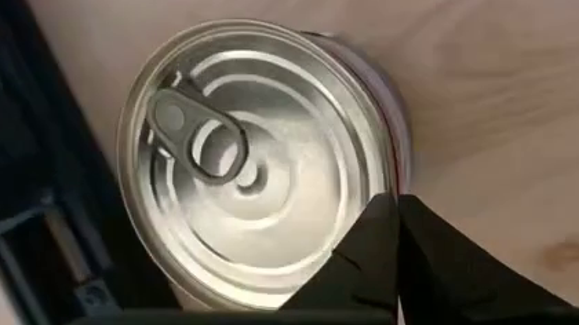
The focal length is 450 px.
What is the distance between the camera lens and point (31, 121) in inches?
7.23

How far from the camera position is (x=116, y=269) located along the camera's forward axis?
20.7cm

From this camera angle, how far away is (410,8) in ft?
0.460

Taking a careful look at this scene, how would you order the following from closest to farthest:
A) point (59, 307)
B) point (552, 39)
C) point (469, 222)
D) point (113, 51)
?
1. point (552, 39)
2. point (469, 222)
3. point (113, 51)
4. point (59, 307)

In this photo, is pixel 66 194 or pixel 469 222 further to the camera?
pixel 66 194

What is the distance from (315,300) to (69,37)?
197mm

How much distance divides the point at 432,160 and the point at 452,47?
39 millimetres

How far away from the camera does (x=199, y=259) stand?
0.578 feet

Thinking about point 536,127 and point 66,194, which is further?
point 66,194

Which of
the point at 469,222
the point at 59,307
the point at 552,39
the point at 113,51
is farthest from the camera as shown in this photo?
the point at 59,307

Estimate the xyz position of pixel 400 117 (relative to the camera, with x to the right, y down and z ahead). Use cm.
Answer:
(3.7, -1.5, 14.6)

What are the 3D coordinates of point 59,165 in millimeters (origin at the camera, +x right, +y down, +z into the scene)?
(-96, 1, 202)

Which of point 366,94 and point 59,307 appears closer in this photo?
point 366,94

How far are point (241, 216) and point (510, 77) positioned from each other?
105 mm

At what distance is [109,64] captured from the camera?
0.204 metres

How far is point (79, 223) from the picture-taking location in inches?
8.23

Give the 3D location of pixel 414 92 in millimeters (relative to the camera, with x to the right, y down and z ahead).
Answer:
(42, -23, 146)

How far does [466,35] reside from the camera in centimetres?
13.4

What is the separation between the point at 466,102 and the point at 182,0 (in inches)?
4.60

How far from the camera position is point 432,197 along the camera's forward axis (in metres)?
0.153

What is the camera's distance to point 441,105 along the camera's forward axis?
0.468ft

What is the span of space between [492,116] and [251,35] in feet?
0.268

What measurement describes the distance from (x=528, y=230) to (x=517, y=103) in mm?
43
